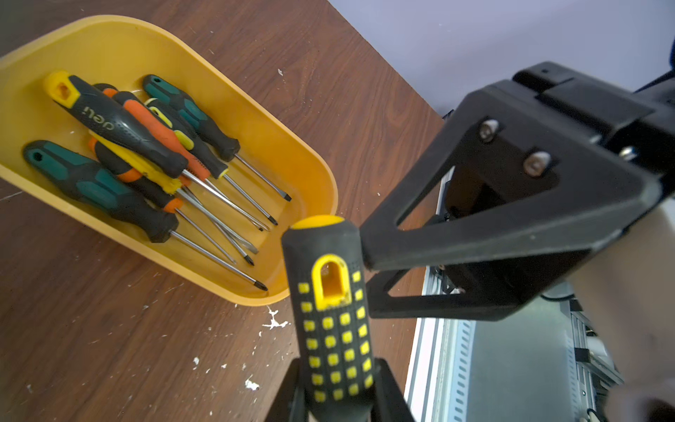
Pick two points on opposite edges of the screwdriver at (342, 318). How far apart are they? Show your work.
Real size ≈ 2.1 cm
Edges: (295, 322), (368, 316)
Size in pixels = √((368 − 295)² + (322 − 316)²) = 73 px
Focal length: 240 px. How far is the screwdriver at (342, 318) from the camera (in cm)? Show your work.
Depth = focal length × real size / size in pixels = 240 × 2.1 / 73 = 6.9 cm
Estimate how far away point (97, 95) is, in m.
0.170
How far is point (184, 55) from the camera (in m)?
0.227
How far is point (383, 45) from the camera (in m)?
0.507
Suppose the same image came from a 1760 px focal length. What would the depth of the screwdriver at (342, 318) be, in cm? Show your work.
Depth = focal length × real size / size in pixels = 1760 × 2.1 / 73 = 50.6 cm
